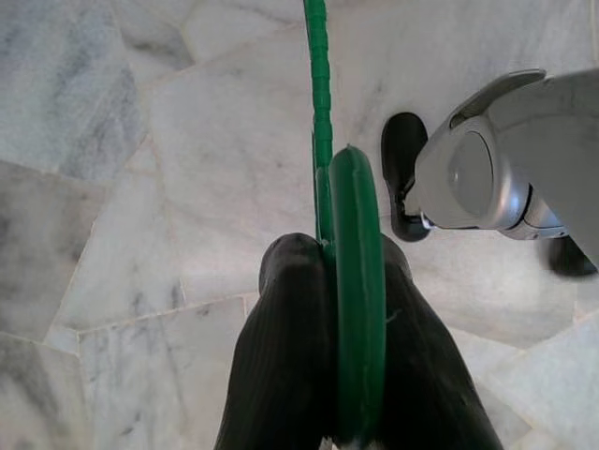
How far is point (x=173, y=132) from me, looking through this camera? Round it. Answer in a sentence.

Point (x=173, y=132) has a depth from the camera of 63 centimeters.

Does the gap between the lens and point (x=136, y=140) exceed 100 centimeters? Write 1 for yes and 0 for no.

0

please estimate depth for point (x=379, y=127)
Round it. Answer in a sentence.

Measured from the camera, point (x=379, y=127) is 59 centimeters away.

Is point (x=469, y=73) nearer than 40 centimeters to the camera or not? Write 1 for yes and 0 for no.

0

